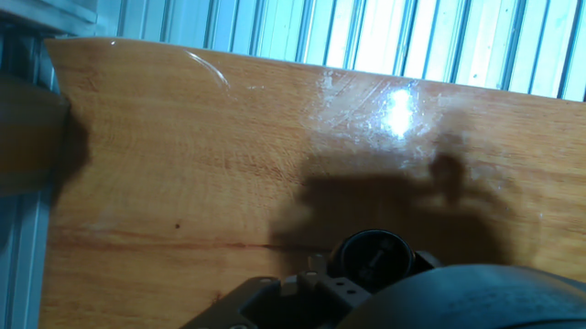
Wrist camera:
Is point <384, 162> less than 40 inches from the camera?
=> Yes
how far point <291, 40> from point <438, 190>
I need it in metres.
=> 0.194 metres
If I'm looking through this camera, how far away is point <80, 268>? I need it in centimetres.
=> 43.1 centimetres
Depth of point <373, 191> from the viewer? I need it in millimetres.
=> 384 millimetres
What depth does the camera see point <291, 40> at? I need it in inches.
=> 15.3 inches
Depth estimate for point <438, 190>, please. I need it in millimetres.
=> 376 millimetres
